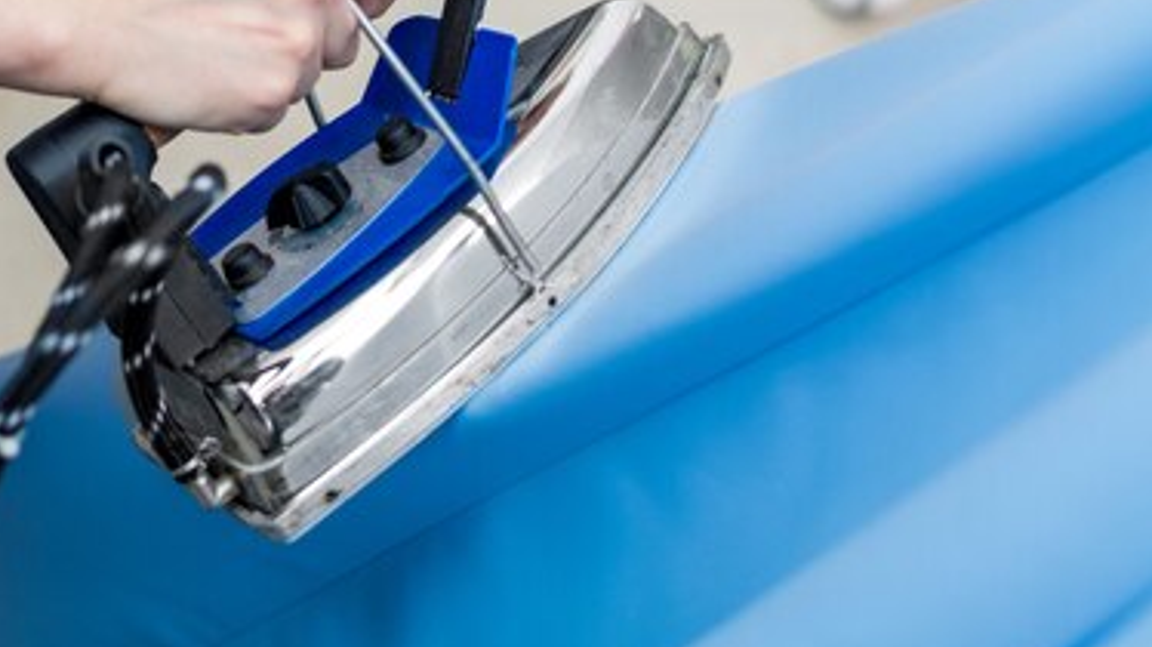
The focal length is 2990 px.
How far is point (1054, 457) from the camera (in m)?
0.812
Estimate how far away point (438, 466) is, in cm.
93.3
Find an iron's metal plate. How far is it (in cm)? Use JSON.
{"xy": [466, 272], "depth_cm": 88.4}
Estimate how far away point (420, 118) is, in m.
0.891
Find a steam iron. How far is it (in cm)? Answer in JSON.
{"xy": [392, 211], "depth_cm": 88.7}
